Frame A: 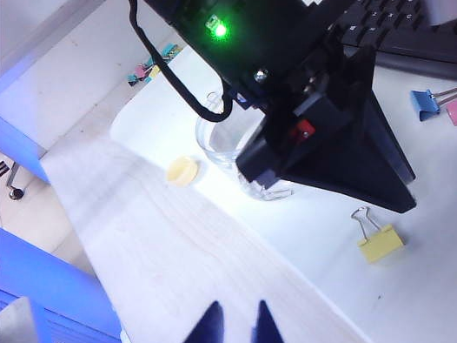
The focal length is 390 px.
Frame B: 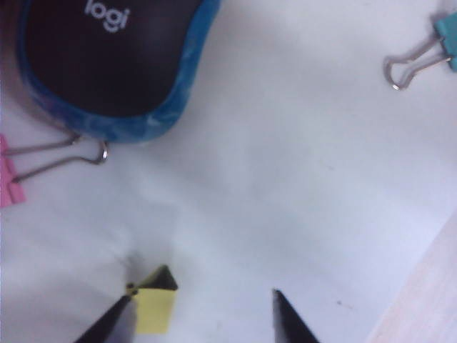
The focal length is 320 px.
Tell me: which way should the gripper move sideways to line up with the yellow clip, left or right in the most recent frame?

left

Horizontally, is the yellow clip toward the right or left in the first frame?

right

